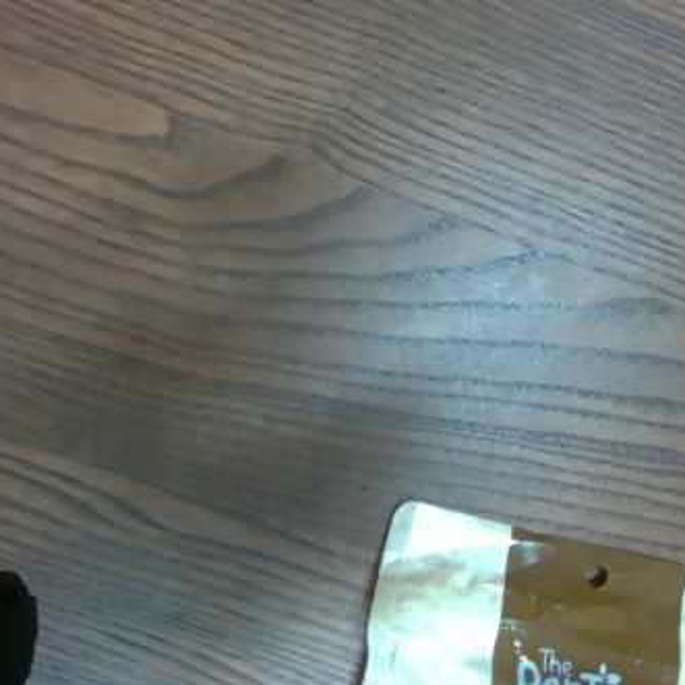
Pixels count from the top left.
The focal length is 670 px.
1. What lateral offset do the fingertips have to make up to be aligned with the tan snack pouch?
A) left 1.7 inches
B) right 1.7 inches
B) right 1.7 inches
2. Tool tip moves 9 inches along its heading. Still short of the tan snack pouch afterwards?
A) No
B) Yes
A) No
